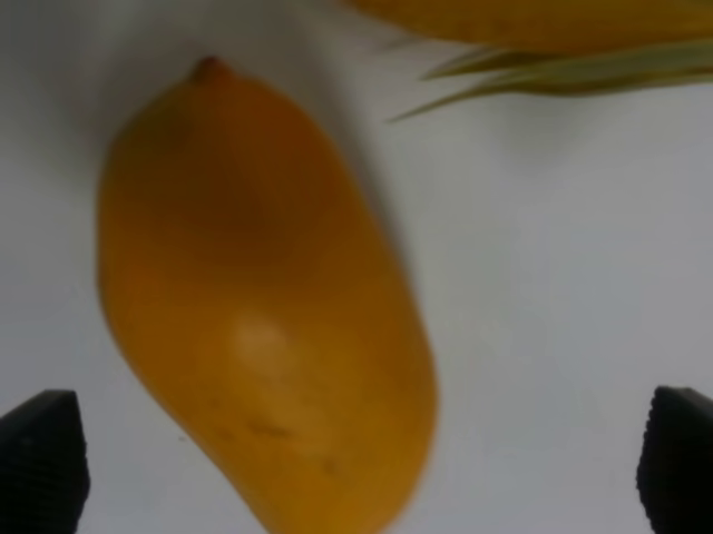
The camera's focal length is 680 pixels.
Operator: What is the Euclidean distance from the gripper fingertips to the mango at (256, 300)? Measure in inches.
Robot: About 1.3 inches
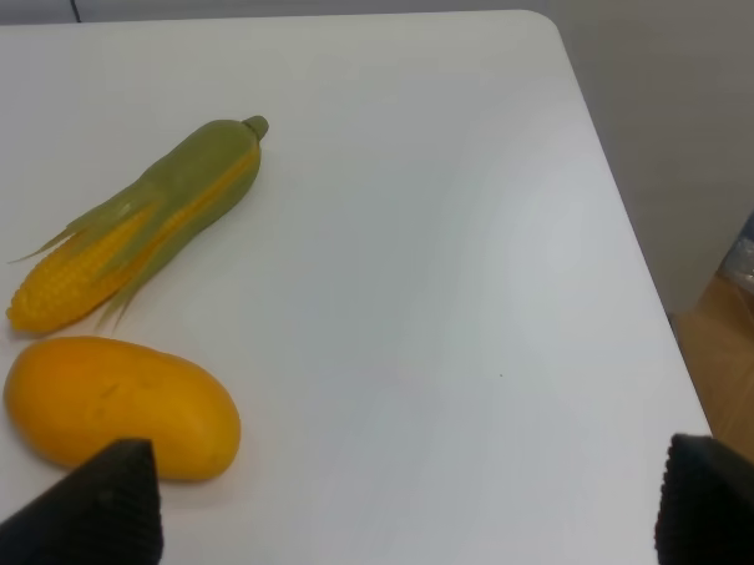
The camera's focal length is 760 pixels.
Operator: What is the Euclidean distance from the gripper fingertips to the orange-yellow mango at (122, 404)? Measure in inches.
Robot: About 10.6 inches
